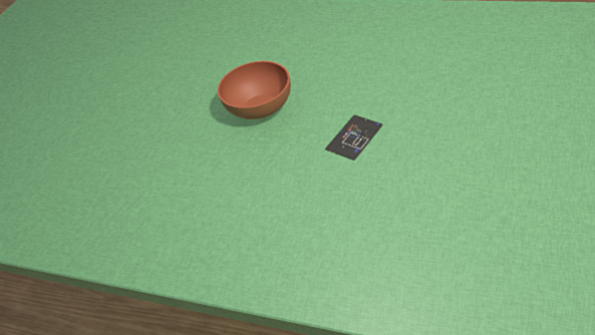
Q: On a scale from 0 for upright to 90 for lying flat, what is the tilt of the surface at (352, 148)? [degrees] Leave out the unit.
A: 90
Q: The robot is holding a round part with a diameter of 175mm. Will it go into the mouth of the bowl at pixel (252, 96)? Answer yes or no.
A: No.
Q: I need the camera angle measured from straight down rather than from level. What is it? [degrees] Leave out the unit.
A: 45
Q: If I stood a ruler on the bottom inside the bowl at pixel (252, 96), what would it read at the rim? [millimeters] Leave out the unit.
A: 46
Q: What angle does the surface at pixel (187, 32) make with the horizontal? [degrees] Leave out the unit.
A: 0
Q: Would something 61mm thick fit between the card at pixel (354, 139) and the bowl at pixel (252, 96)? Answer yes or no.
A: Yes.
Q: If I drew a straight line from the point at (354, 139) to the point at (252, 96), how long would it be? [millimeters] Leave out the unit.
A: 212
